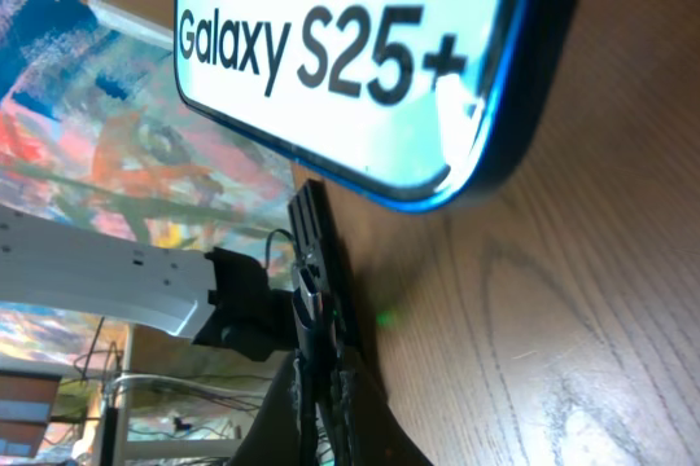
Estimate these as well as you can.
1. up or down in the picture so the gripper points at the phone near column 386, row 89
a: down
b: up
b
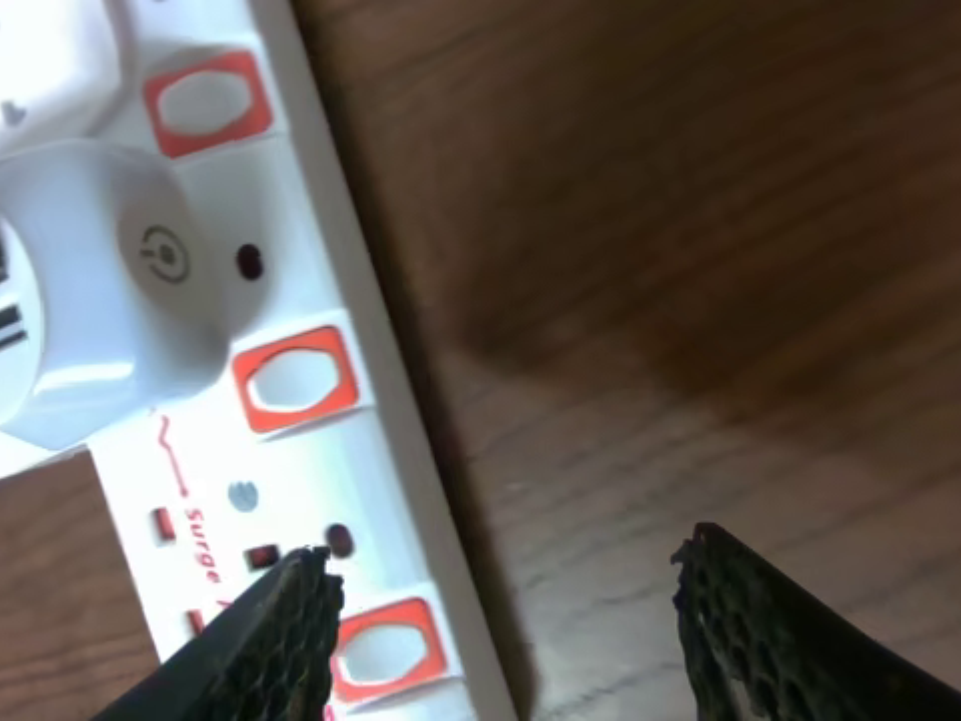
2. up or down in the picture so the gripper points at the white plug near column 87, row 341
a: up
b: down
a
